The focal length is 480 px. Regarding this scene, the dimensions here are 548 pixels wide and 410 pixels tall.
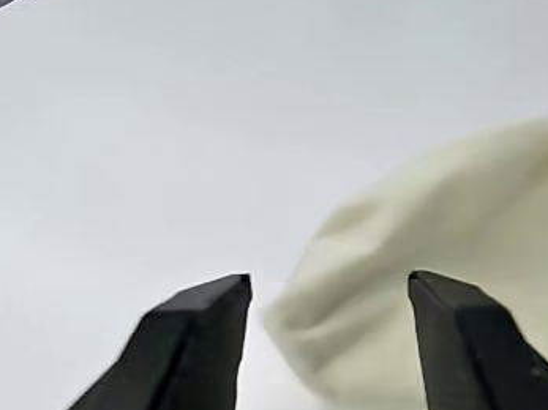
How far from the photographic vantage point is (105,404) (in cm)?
6.1

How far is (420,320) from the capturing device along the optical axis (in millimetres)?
86

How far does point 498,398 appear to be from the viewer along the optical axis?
5.2 centimetres

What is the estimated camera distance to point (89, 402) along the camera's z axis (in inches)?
2.42

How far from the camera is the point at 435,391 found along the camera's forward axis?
0.075 meters

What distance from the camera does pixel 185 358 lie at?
6.7 centimetres

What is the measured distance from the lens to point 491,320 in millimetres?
64

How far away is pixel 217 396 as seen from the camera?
7.6cm

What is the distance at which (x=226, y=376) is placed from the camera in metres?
0.081
